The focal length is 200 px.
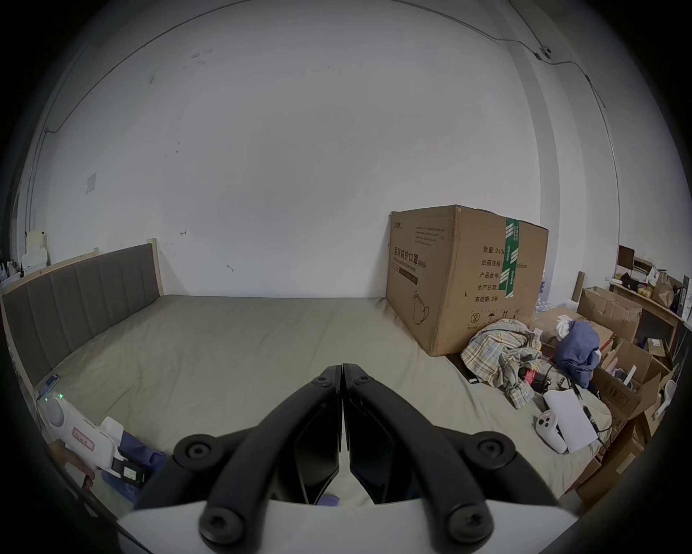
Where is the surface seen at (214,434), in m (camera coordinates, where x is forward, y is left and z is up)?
(0.291, 0.282, -0.336)

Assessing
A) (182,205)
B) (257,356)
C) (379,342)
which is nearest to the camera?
(257,356)

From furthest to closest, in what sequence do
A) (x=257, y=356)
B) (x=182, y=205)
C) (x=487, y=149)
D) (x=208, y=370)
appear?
(x=487, y=149)
(x=182, y=205)
(x=257, y=356)
(x=208, y=370)

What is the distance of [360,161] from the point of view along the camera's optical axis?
1007mm

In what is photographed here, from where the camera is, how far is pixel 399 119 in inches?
37.33

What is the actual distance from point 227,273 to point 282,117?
3.171 feet

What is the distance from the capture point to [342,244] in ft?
3.670

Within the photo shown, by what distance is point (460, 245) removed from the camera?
53.7 cm

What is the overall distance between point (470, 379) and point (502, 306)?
0.308 m

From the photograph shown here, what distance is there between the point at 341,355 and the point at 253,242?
2.615 feet

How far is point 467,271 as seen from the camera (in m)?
0.558

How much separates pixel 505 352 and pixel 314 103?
4.769 feet

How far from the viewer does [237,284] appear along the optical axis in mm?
1109

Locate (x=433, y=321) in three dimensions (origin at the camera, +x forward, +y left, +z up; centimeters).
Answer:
(64.2, -29.3, -14.8)

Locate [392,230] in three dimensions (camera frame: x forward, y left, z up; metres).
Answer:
(1.096, -0.255, 0.259)

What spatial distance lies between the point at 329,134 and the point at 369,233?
0.607m

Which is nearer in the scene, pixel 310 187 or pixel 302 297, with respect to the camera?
pixel 310 187

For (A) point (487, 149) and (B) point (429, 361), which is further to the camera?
(A) point (487, 149)

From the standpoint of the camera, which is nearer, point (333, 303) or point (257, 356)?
point (257, 356)

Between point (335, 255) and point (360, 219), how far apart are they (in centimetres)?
24.3

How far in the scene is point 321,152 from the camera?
0.976 m

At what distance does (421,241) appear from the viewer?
29.15 inches

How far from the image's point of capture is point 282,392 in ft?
1.504
